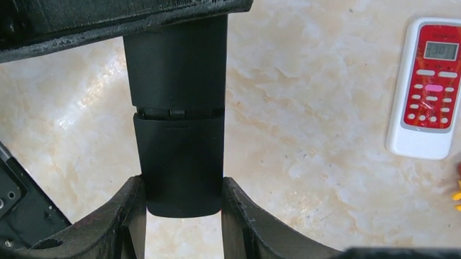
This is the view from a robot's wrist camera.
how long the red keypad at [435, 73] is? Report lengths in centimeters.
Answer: about 10 cm
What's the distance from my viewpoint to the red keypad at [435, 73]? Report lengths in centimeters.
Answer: about 29 cm
